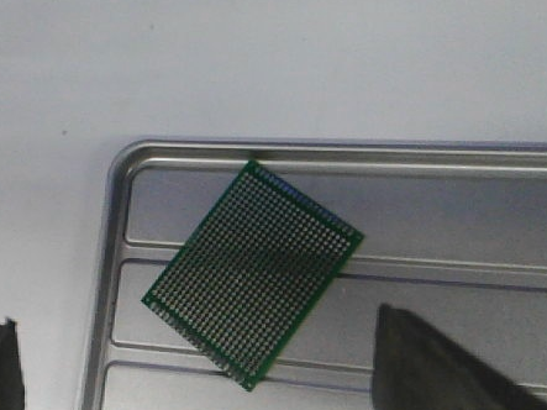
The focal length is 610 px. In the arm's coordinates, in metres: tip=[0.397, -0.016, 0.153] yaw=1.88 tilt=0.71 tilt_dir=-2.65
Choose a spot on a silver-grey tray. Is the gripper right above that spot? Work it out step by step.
Silver-grey tray: pixel (473, 229)
Spot straight below the gripper: (254, 388)
Offset right in the picture ~ 0.090 m
Offset up in the picture ~ 0.059 m
Picture right, in the arm's axes = (cos(yaw), sin(yaw)) = (cos(1.88), sin(1.88)) = (-0.304, 0.953)
Picture up, in the arm's axes = (-sin(yaw), cos(yaw)) = (-0.953, -0.304)
Move = offset right * picture right + offset up * picture up = 0.090 * (-0.304, 0.953) + 0.059 * (-0.953, -0.304) = (-0.084, 0.068) m
Goal = tip + move = (0.397, -0.016) + (-0.084, 0.068) = (0.313, 0.052) m
Distance to move = sqrt((-0.084)**2 + 0.068**2) = 0.108 m
Lined up (within 0.02 m)? 0.108 >= 0.02, so no
